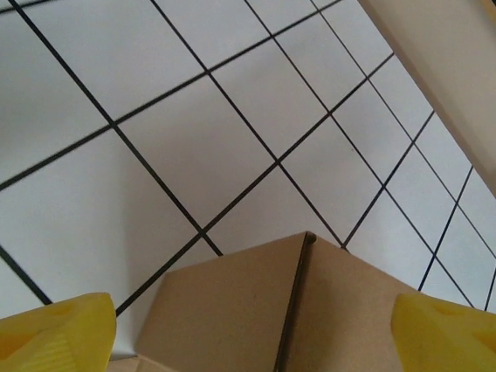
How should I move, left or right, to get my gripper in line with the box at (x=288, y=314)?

right

